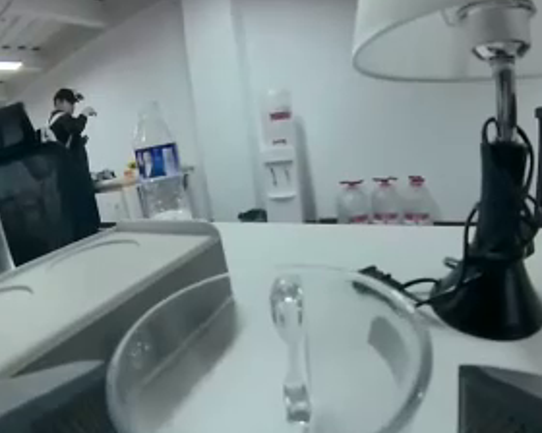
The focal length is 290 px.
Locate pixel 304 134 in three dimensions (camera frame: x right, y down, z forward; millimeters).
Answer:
(289, -716, 2474)

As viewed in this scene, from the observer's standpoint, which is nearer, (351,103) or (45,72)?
(351,103)

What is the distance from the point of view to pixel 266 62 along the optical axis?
2.436 metres

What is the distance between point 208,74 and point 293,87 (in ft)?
2.587

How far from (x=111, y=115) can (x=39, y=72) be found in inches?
74.08

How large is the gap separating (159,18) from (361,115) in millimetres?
2367

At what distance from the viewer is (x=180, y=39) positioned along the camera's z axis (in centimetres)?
270.2

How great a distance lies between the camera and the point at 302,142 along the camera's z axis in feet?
8.190

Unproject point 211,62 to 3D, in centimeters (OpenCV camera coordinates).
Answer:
(-53.8, -138.8, 246.0)

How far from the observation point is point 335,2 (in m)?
2.069

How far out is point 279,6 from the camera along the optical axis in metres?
2.254

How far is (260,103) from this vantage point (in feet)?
7.381

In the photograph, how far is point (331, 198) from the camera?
251.2 cm

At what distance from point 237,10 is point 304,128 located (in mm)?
1274

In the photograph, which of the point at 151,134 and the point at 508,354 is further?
the point at 151,134

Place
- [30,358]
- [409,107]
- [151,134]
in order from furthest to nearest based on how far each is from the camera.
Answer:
[409,107] → [151,134] → [30,358]

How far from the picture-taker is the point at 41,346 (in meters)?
0.115

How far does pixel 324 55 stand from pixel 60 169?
2.156m

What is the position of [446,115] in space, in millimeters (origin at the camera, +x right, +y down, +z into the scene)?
(1314, -782, 1940)

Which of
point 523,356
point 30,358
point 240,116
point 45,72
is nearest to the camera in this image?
point 30,358

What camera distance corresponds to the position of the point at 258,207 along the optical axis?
2.674 meters

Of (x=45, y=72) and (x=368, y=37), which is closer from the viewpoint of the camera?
(x=368, y=37)

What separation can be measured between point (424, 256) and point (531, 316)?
15.0 cm
